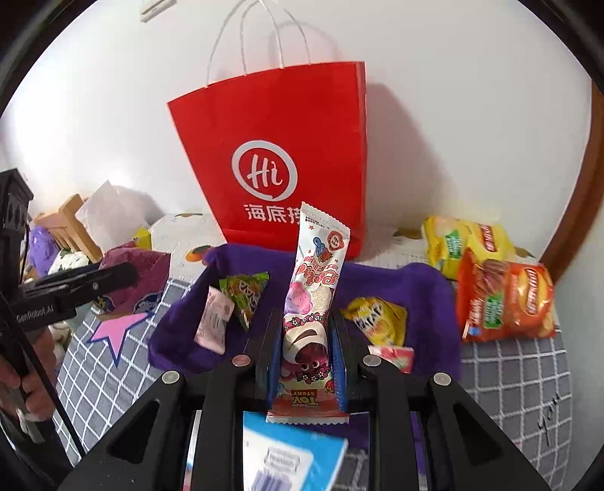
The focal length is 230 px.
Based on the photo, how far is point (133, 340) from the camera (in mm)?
279

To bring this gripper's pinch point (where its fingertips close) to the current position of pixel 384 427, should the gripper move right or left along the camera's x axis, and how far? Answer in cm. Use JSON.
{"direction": "right", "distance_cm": 2.0}

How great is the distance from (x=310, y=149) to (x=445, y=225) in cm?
22.8

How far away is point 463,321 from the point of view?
0.221 meters

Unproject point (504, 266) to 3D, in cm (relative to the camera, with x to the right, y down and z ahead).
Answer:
(25.4, 1.3, 21.8)

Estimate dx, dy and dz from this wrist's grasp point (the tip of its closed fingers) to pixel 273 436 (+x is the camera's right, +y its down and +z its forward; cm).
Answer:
(-2.8, 11.2, 1.8)

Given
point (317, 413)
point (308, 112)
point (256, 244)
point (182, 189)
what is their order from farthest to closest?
point (182, 189), point (256, 244), point (308, 112), point (317, 413)

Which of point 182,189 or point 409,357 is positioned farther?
point 182,189

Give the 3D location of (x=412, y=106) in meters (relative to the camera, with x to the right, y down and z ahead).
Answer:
(0.150, -0.212, 0.252)

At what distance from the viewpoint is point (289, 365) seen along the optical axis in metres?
0.098

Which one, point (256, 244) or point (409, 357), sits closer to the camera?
point (409, 357)

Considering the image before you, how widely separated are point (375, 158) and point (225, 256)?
0.915 ft

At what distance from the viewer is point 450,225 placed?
0.297 metres

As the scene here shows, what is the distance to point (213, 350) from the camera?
262 millimetres

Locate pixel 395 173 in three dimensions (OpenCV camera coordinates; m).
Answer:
(0.143, -0.133, 0.336)

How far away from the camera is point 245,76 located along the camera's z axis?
17.1 cm

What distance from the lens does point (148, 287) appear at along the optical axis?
0.486 ft

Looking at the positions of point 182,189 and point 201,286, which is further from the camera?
point 182,189

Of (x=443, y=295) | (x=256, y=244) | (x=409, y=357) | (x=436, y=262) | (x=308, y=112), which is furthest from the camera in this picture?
(x=256, y=244)

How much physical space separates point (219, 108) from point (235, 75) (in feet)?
0.441

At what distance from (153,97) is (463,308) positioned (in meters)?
0.618

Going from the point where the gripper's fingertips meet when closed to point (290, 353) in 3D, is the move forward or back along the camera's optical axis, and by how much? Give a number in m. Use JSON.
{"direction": "back", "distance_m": 0.030}

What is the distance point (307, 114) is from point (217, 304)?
0.243 meters

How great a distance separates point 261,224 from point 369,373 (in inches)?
11.23

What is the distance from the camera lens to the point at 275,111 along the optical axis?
19.5cm

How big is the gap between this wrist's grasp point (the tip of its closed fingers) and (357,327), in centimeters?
13.4

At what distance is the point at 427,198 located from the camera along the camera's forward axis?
1.146ft
